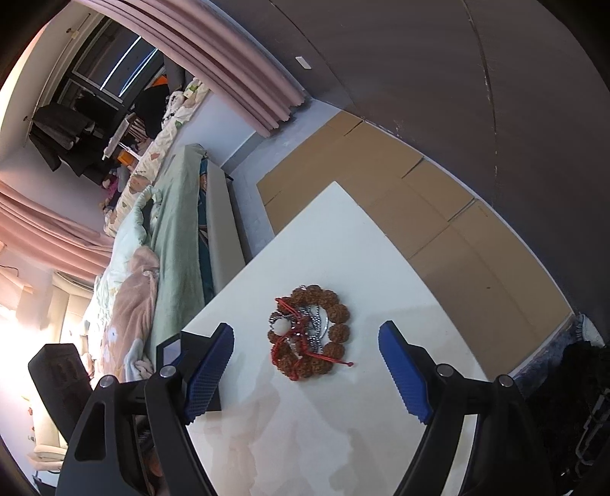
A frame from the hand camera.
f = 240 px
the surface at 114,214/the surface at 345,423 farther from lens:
The surface at 114,214
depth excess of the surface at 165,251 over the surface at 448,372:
23.1 inches
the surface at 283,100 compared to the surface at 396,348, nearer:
The surface at 396,348
